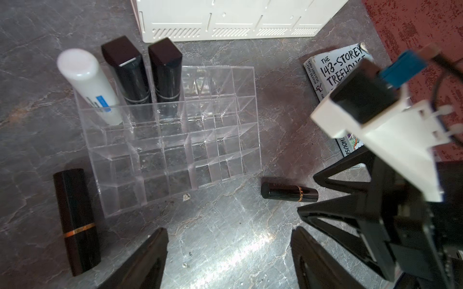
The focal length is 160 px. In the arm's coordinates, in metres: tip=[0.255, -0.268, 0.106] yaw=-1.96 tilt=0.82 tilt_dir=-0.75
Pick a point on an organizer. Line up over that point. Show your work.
Organizer: pixel (179, 147)
Spot straight below the gripper: (199, 216)
Offset right in the image: about -0.028 m
Offset up in the image: about 0.072 m
Image right, in the arm's axes = (cos(yaw), sin(yaw)) = (cos(-1.96), sin(-1.96)) = (-0.379, -0.925)
Image up, in the arm's axes = (-sin(yaw), cos(yaw)) = (0.925, -0.379)
Move = offset right * image right + offset up * image up = -0.028 * (-0.379, -0.925) + 0.072 * (0.925, -0.379) = (0.077, -0.001) m
Goal = tip + move = (0.255, -0.268) + (0.077, -0.001) = (0.332, -0.269) m
Length of the move = sqrt(0.077^2 + (-0.001)^2) = 0.077 m
Lined up before moving (within 0.02 m)? 0.077 >= 0.02, so no
